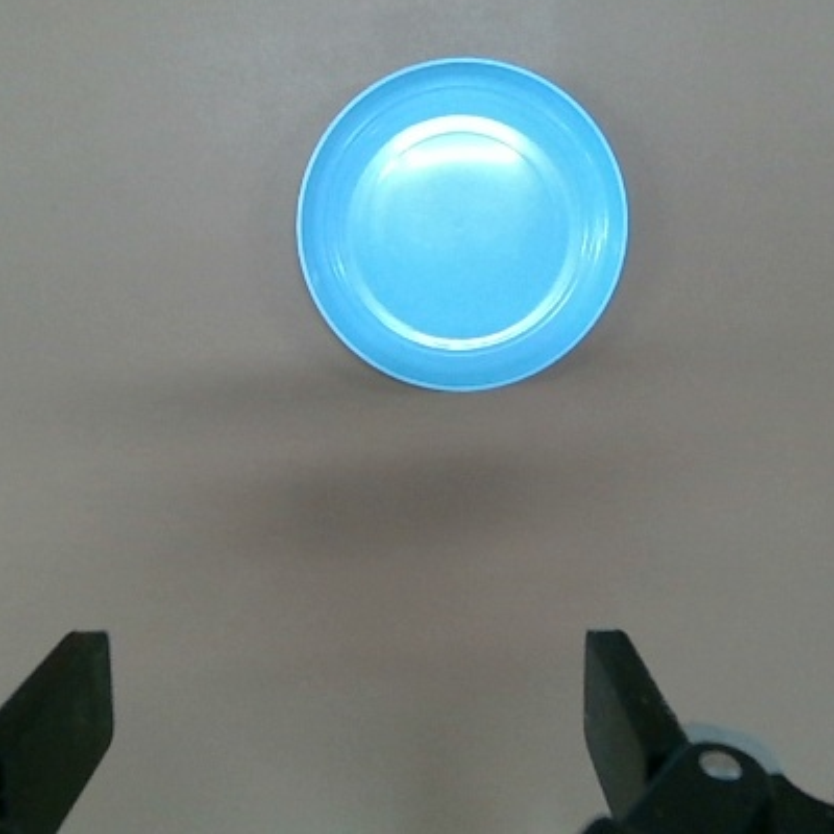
How far left or right of the fingertips is the blue plate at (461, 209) in cm?
right by 5 centimeters

Where does the blue plate lie vertically with respect to the gripper's line of approach, according to the wrist camera in cm?
up by 11 centimeters

